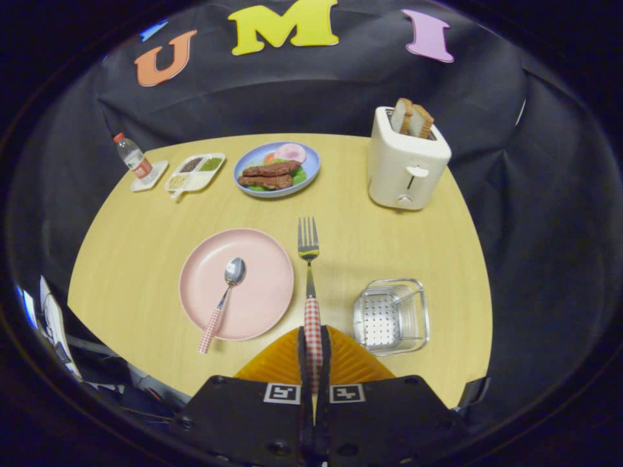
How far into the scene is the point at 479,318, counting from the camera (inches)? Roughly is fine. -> 10 in
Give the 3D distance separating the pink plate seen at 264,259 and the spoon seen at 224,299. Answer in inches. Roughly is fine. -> 4 in
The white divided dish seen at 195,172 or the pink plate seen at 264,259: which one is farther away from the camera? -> the white divided dish
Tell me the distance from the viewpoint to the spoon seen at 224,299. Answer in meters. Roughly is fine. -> 0.30 m
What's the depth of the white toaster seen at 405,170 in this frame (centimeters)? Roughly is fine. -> 31 cm
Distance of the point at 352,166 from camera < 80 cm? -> yes
